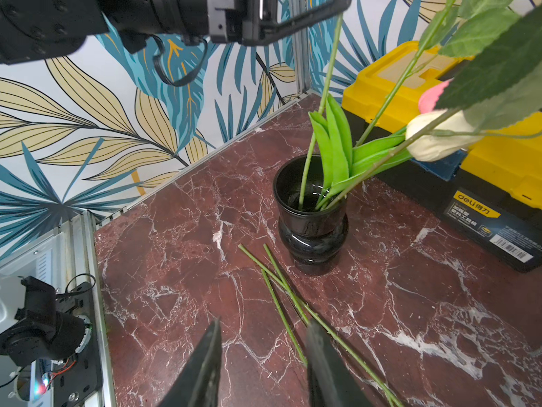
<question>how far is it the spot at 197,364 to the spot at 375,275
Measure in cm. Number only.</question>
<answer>37.4</answer>
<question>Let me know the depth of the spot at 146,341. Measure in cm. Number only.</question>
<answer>38.8</answer>
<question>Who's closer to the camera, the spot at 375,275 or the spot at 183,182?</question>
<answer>spot at 375,275</answer>
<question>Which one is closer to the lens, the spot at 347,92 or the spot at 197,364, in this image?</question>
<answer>spot at 197,364</answer>
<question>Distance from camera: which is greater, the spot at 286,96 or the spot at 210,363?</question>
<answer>spot at 286,96</answer>
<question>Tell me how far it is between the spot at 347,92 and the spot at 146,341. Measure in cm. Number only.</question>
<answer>53.7</answer>
